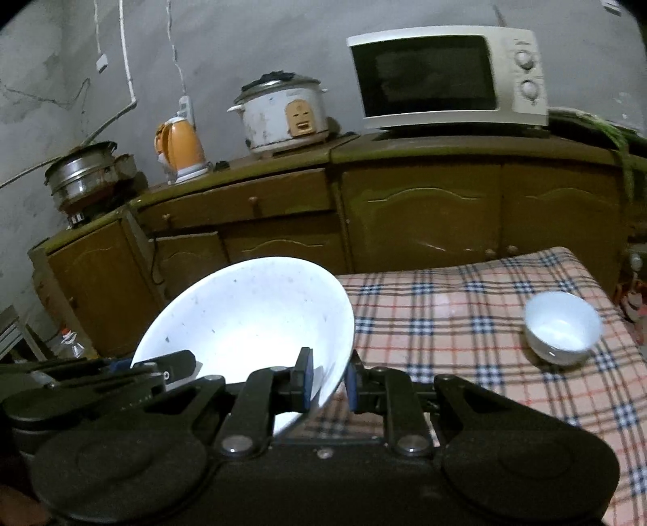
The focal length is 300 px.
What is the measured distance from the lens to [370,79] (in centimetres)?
58.3

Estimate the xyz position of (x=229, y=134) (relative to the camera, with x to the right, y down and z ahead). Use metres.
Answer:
(-0.425, -0.665, 1.180)

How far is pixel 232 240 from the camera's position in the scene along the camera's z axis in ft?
2.835

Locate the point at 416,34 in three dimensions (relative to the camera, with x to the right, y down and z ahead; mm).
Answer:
(208, -563, 482)

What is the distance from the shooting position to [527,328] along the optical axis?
13.12 inches

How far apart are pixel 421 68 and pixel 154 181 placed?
148.6 cm

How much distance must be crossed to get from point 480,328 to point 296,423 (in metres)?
0.408

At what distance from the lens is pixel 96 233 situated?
0.873m

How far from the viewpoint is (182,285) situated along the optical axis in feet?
3.394

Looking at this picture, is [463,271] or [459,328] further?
[463,271]

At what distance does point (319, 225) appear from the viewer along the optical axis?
75.6 centimetres

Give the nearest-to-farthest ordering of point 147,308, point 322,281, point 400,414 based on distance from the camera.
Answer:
1. point 400,414
2. point 322,281
3. point 147,308

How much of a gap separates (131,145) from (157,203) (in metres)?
0.905

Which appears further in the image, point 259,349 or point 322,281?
point 259,349

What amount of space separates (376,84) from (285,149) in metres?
0.341

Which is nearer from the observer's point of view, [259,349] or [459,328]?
[259,349]

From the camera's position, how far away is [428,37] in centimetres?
47.7

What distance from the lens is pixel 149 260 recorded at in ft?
3.339

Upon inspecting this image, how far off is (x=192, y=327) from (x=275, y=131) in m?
0.758

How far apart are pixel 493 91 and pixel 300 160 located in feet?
1.614

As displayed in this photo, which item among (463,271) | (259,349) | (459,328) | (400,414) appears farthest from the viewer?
(463,271)

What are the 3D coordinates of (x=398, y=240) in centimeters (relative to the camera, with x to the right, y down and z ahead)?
(17.7, -10.5, 70.1)

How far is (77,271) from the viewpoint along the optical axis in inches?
34.56
